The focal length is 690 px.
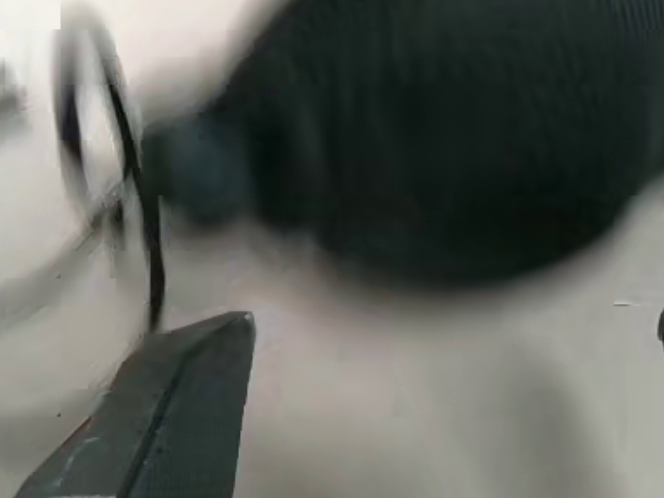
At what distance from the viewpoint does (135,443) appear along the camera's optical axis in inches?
2.58

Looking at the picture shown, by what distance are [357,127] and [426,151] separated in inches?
0.43

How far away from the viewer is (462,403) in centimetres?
11.1

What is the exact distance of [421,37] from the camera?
0.335 feet

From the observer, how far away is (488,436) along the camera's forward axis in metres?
0.11

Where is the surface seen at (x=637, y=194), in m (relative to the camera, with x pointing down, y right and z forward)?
(-0.010, 0.055, 0.120)

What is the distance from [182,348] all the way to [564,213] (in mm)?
66

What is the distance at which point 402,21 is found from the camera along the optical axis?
0.10 metres

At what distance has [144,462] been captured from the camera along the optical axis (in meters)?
0.06

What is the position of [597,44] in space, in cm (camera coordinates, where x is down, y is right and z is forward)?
(-3.3, 4.3, 10.8)

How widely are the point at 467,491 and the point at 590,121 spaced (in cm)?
6.3

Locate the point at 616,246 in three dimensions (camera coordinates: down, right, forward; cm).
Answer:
(-0.1, 5.8, 13.5)

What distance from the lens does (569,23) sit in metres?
0.11

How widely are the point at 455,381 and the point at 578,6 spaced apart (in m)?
0.06

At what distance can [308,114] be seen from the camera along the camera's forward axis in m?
0.10

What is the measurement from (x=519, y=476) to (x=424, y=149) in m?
0.05

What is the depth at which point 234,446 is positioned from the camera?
86mm
